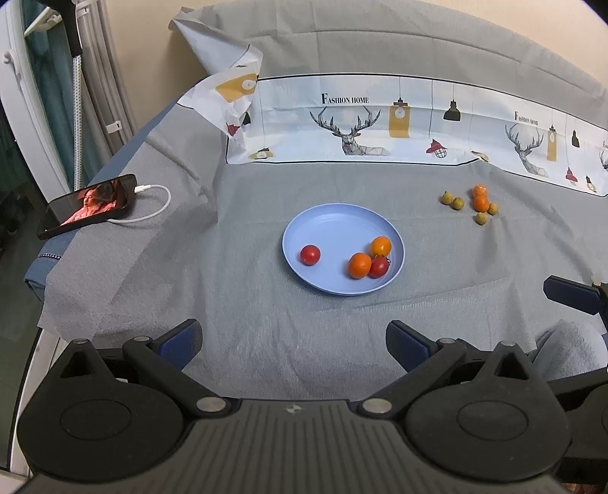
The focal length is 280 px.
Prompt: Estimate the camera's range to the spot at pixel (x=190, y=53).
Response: 27.8 in

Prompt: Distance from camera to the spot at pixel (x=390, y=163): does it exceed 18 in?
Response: yes

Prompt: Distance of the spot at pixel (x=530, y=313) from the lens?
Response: 13.5 in

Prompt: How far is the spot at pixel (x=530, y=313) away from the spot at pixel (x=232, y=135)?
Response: 28.9 in

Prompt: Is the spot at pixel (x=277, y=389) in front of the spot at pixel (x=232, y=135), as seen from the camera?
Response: yes

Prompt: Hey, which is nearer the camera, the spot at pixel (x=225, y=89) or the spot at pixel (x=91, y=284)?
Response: the spot at pixel (x=91, y=284)

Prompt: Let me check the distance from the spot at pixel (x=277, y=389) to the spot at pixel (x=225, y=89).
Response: 24.9 in

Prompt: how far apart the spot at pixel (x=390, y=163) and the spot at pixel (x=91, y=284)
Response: 25.4 in

